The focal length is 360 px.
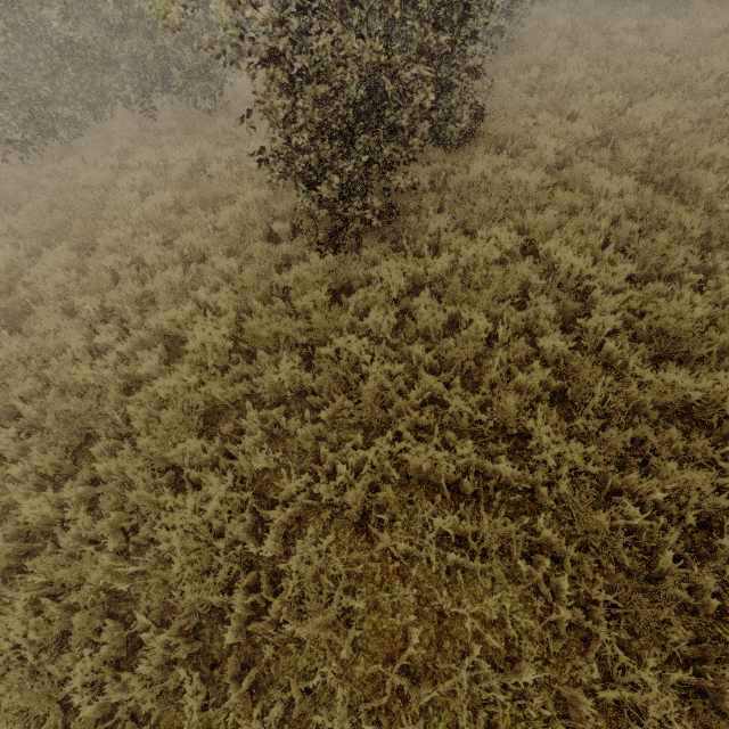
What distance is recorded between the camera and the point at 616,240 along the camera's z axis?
568cm

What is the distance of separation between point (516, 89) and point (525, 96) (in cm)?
49

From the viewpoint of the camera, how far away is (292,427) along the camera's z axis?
4.52 meters

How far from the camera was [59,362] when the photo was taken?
5.68 metres

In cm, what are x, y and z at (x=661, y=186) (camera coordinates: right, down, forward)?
(518, -311, 636)

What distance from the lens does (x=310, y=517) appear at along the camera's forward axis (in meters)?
3.96

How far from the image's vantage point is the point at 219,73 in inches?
375

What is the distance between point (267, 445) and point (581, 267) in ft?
15.5

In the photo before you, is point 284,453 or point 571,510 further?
point 284,453

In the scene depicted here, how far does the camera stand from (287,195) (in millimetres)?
7512

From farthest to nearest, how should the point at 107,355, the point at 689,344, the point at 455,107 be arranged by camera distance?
the point at 455,107
the point at 107,355
the point at 689,344

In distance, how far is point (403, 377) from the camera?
4.57 meters

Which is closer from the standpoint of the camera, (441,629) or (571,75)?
(441,629)

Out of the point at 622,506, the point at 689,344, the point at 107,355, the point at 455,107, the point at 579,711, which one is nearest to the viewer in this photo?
the point at 579,711

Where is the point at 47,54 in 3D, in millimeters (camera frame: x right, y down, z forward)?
(-7493, -7331, 8609)

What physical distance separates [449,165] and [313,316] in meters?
4.86

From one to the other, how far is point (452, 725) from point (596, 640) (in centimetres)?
135

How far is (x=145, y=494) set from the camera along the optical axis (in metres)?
3.91

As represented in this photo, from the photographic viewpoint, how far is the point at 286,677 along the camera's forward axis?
10.0 feet

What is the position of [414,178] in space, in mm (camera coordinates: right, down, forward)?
(800, -3008, 5887)

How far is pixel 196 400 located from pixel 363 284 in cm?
305

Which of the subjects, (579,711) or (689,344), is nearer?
(579,711)

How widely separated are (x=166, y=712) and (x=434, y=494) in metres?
3.03
